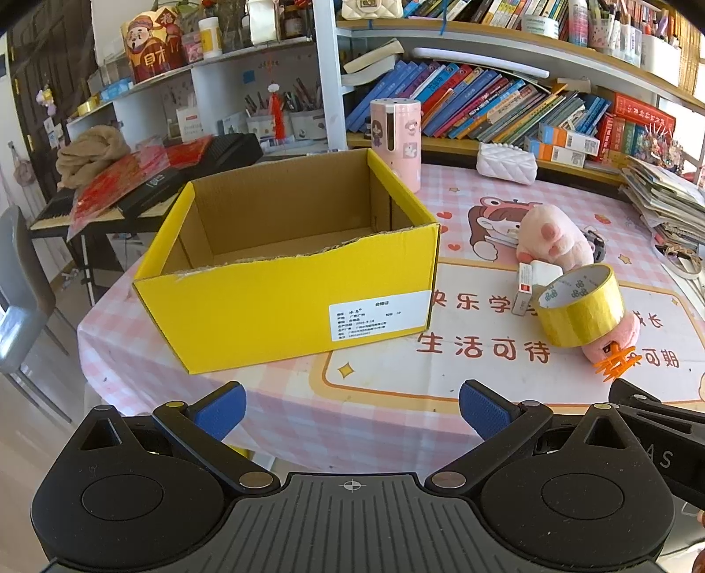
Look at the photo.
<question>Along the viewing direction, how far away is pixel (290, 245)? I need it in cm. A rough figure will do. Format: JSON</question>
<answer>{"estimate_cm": 44}</answer>
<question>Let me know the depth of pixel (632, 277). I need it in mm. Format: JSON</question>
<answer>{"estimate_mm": 352}</answer>
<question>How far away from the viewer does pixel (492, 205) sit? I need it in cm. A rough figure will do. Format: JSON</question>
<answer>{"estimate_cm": 50}</answer>
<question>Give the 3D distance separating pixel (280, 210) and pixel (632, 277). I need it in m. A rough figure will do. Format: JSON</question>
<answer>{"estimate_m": 0.51}</answer>
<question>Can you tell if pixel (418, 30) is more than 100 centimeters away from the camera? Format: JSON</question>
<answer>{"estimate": false}</answer>
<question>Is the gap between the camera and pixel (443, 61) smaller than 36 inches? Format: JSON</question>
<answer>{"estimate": true}</answer>
